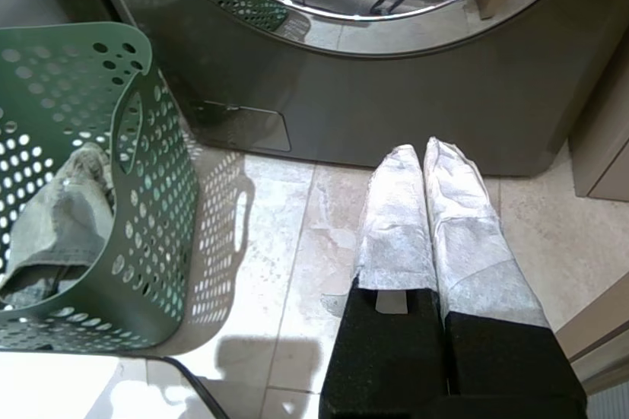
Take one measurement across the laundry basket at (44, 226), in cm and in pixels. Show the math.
Actual size: about 40.9 cm
Edges: (44, 26), (44, 347)
Apparent size = 347 - 26 = 321 px
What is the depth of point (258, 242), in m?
0.820
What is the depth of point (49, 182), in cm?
77.9
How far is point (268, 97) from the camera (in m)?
0.747
